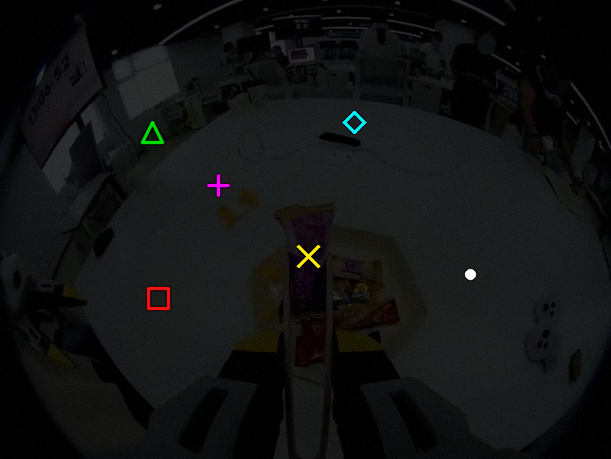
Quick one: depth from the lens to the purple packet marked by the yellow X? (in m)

I'd estimate 0.128 meters.

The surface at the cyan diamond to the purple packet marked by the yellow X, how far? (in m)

Approximately 0.615 meters.

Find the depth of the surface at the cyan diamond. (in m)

Somewhere near 0.580 meters.

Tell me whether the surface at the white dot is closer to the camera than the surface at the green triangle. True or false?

True.

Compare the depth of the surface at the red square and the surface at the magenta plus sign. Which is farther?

The farther one is the surface at the magenta plus sign.

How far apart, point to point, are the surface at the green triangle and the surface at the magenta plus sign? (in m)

roughly 4.659 meters

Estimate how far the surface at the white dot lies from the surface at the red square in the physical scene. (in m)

Just about 0.517 meters.

